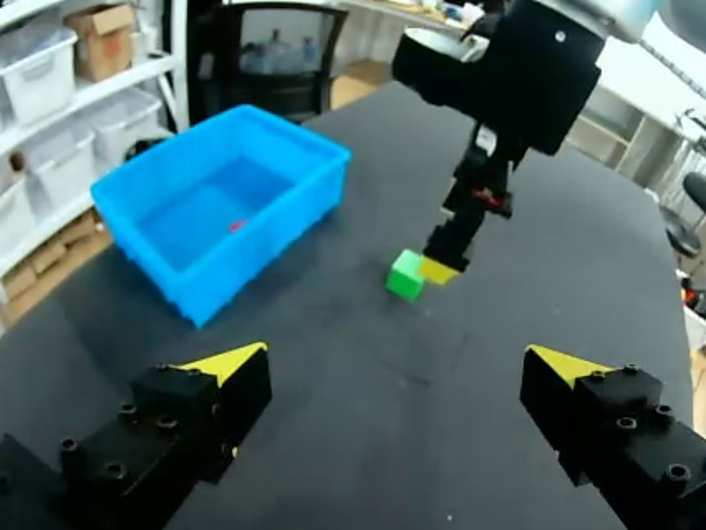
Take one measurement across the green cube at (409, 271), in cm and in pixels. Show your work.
Actual size ≈ 4.2 cm
Edges: (398, 295), (418, 255)
Size in the image = √((418 - 398)² + (295 - 255)²) = 45 px
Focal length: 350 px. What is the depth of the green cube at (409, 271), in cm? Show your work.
Distance from the camera = focal length × actual size / size in the image = 350 × 4.2 / 45 = 32.7 cm
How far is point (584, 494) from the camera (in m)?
0.20
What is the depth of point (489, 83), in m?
0.17
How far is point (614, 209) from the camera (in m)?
0.58
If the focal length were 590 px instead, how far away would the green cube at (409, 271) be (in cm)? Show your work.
Distance from the camera = focal length × actual size / size in the image = 590 × 4.2 / 45 = 55.1 cm
